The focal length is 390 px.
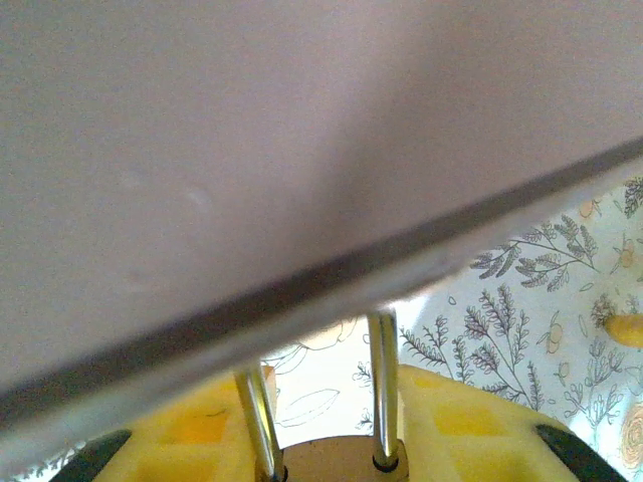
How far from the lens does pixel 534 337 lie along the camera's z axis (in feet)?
0.548

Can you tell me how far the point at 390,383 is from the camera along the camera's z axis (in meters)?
0.078

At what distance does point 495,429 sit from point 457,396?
1.0cm

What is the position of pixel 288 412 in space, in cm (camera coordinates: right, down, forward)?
(-1.1, 5.0, 11.4)

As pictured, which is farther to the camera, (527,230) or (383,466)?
(527,230)

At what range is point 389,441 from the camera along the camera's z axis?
7.7cm

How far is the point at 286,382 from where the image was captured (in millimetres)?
113

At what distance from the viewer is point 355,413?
12.5 cm

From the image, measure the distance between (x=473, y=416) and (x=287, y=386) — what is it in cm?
5.8

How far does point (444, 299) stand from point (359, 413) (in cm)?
4.9

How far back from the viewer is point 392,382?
3.08 inches

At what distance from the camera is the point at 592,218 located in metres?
0.182

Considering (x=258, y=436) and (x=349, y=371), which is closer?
(x=258, y=436)

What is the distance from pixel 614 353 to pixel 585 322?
3.5cm

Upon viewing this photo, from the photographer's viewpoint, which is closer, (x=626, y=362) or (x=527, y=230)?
(x=527, y=230)

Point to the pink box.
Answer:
(251, 151)

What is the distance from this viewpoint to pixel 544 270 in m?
0.167

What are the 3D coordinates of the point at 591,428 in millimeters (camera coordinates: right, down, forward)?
(134, 94, 194)
